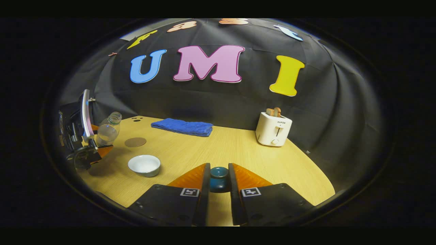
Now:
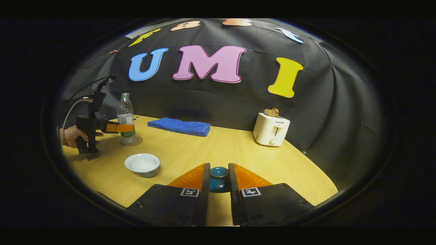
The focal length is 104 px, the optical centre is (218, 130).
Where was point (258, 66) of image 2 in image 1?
[258, 65]
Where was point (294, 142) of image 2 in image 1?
[297, 142]
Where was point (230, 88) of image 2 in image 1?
[231, 88]
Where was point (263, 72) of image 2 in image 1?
[263, 71]
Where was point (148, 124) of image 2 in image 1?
[152, 125]
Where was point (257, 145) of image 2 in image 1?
[258, 145]
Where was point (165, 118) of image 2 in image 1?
[168, 119]
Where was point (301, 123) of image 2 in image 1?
[304, 122]
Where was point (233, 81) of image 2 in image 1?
[233, 81]
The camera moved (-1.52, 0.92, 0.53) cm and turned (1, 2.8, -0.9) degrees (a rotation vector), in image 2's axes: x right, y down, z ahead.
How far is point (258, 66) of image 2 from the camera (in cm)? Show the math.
Same point in image 1: (258, 65)
Lens distortion: too large to triangulate
Depth ≈ 39.3 cm
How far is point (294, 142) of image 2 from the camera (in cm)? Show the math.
Same point in image 1: (297, 142)
Lens distortion: too large to triangulate
Depth ≈ 59.7 cm
